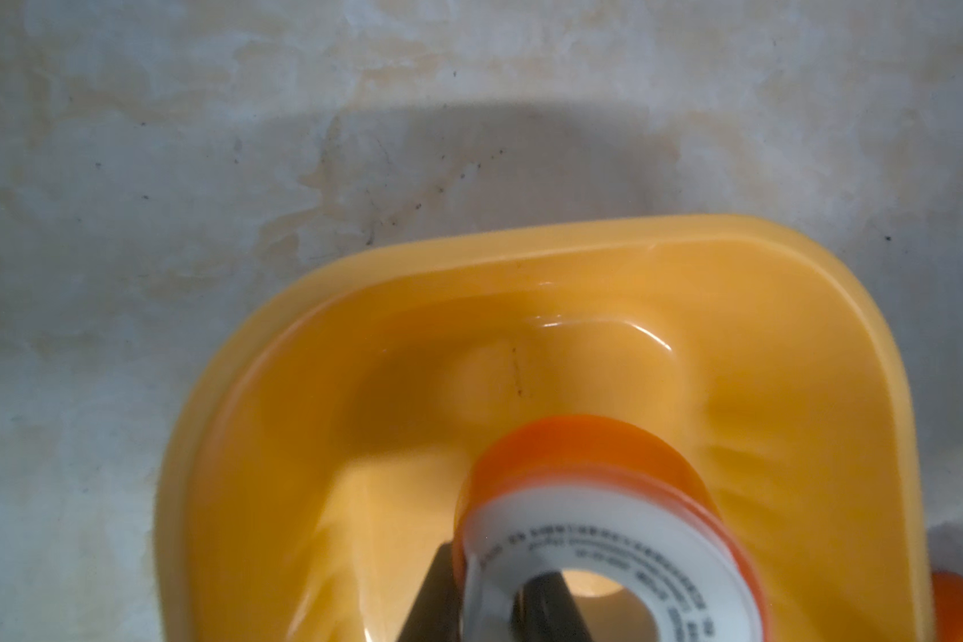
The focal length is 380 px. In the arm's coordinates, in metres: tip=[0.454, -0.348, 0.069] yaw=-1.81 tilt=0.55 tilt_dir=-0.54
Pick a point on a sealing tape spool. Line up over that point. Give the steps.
Sealing tape spool: pixel (620, 534)
Where the gripper would land: (501, 561)
Error right in the picture: about 0.018 m
Error up in the picture: about 0.016 m
Picture right, in the arm's axes = (cos(yaw), sin(yaw)) = (cos(-1.81), sin(-1.81)) = (-0.237, -0.972)
Picture up, in the arm's axes = (-sin(yaw), cos(yaw)) = (0.972, -0.237)
Move = error right * picture right + error up * picture up = 0.018 * (-0.237, -0.972) + 0.016 * (0.972, -0.237) = (0.011, -0.021) m
New position = tip + move = (0.454, -0.348) + (0.011, -0.021) = (0.465, -0.369) m
Length of the move = sqrt(0.011^2 + (-0.021)^2) = 0.024 m
Lined up before the move (within 0.02 m)? 0.024 >= 0.02, so no
